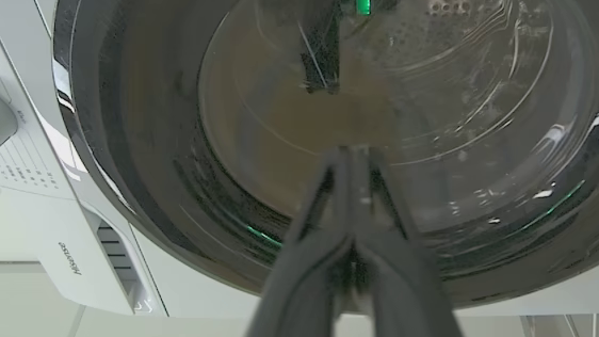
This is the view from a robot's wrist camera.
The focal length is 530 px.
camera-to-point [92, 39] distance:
34cm
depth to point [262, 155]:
47cm
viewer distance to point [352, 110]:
45cm
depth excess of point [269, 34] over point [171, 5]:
7cm
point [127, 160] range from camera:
42cm
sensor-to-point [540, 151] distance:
45cm
